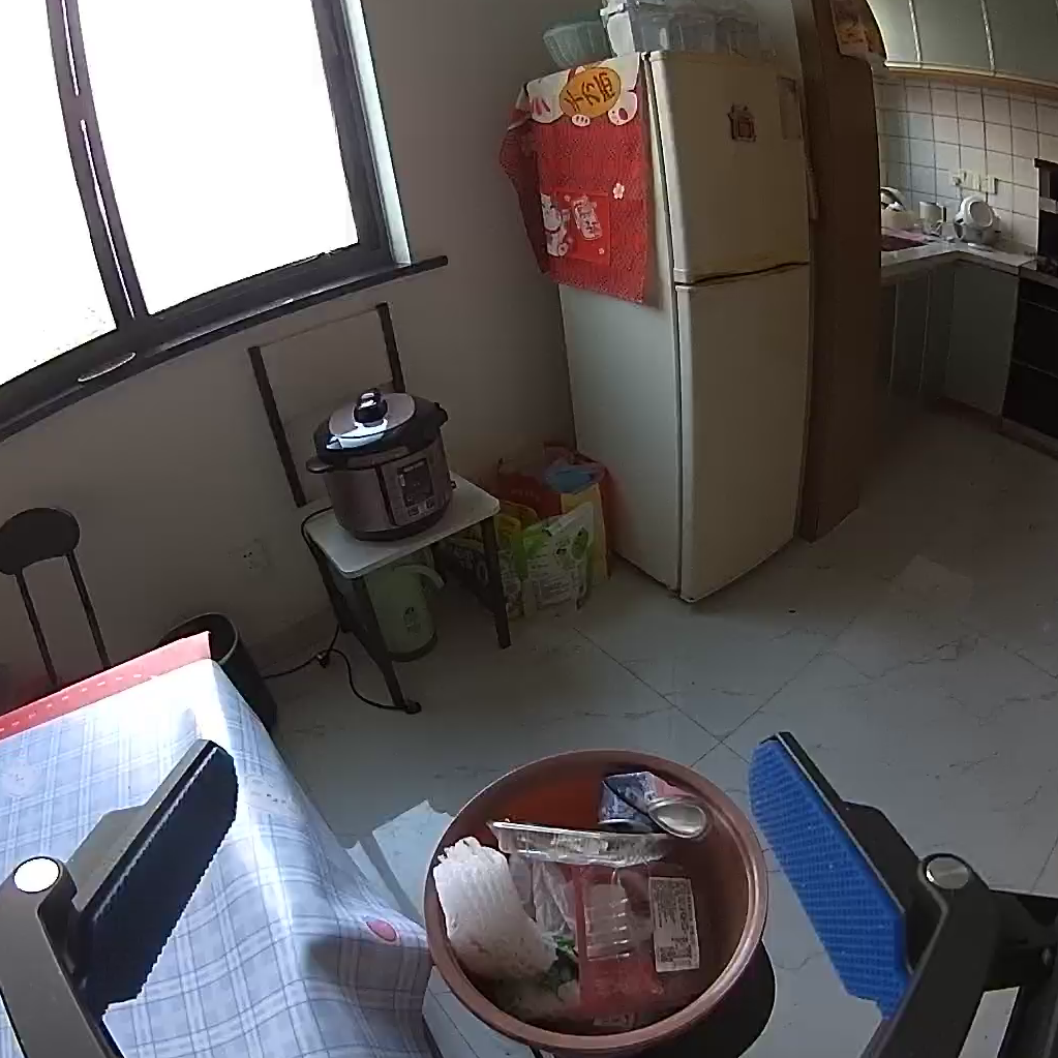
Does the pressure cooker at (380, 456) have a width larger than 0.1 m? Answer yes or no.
yes
